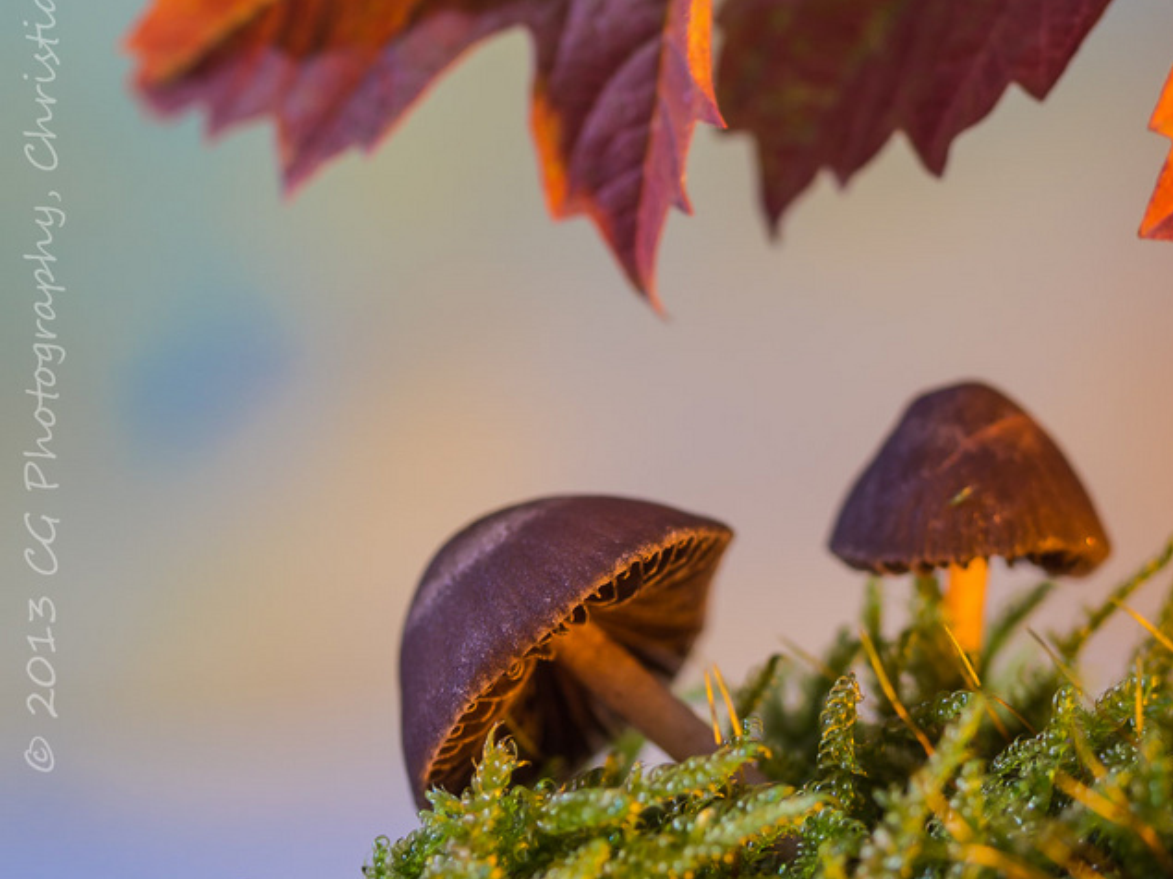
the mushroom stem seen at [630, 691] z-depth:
0.112 m
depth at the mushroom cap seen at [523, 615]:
0.101 m
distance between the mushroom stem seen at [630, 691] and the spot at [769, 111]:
0.036 m
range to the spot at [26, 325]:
0.171 m
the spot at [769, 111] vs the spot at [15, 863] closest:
the spot at [769, 111]
